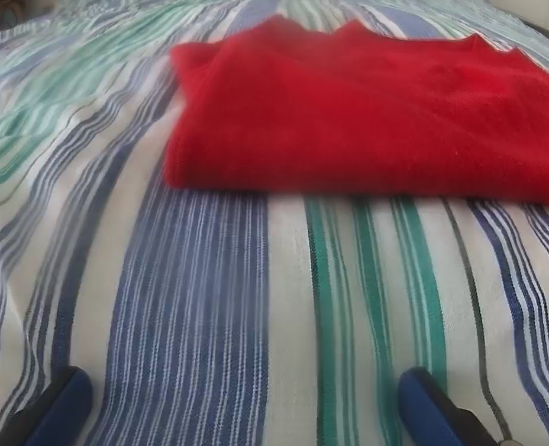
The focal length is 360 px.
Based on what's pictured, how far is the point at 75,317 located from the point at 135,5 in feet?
2.988

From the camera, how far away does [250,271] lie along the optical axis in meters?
0.110

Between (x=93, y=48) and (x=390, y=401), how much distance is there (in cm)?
44.7

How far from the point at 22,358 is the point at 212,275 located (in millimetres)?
64

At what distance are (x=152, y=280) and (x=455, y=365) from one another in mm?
94

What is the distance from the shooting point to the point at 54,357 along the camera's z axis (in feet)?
0.274

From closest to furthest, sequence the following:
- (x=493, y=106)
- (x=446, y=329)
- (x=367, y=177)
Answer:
1. (x=446, y=329)
2. (x=367, y=177)
3. (x=493, y=106)

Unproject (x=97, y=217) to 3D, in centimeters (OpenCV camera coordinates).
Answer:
(-6.8, -0.3, 12.8)

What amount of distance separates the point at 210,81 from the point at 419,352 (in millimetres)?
153

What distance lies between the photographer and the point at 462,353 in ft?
0.295

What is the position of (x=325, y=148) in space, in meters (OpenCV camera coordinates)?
(0.020, -0.029, 0.140)

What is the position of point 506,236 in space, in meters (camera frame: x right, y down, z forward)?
(0.091, 0.003, 0.122)

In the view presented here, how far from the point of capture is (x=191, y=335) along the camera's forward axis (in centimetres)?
9.3

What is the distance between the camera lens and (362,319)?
0.099 meters

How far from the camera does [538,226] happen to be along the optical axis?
126 mm

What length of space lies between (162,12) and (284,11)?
0.754 ft

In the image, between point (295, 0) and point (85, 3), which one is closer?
point (295, 0)

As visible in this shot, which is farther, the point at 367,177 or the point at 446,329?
the point at 367,177

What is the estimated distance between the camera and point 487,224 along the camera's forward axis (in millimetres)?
128

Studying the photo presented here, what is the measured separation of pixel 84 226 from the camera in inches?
4.89

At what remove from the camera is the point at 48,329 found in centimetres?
9.0

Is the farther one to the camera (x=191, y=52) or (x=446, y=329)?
(x=191, y=52)

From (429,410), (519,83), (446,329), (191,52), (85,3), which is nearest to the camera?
(429,410)
